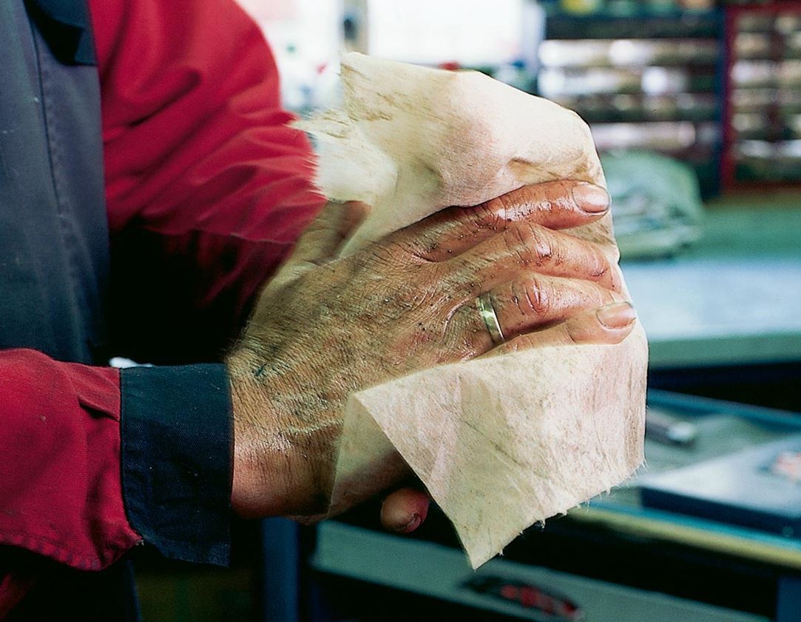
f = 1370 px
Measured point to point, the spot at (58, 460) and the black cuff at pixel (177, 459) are 0.050 metres apart.
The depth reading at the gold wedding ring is 0.594 metres.
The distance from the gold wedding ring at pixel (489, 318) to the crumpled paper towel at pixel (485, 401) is 0.041 metres.
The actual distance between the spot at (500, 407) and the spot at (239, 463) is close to 0.111 metres.
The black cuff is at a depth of 0.567 metres.
